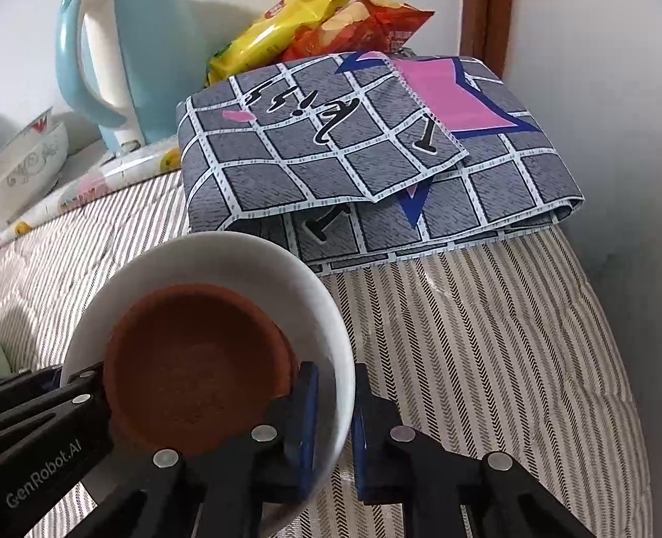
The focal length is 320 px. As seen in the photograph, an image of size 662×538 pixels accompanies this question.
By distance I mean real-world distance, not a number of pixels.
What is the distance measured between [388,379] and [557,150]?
353mm

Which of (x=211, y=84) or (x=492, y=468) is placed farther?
(x=211, y=84)

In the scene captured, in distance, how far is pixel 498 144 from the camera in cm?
18.2

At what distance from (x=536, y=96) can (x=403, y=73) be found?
0.797 ft

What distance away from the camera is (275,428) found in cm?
7.7

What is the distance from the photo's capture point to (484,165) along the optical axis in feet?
0.600

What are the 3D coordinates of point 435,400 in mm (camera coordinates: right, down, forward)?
(50, 62, 136)

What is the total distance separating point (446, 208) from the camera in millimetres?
187

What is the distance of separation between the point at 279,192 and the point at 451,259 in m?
0.107

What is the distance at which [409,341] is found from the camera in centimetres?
15.5

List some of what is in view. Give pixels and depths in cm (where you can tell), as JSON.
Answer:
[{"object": "dish", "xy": [195, 368], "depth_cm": 11.5}, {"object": "folded sheet", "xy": [357, 157], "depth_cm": 19.3}, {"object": "kettle", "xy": [120, 48]}]

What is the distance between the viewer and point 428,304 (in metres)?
0.166

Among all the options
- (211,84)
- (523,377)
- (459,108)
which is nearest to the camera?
(523,377)

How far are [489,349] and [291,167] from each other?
0.486 feet

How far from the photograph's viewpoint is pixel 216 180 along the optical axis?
151 millimetres

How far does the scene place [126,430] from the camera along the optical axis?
89 mm

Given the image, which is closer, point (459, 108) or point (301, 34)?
point (459, 108)

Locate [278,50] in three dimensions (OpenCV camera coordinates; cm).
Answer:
(-5.4, -22.5, 26.6)
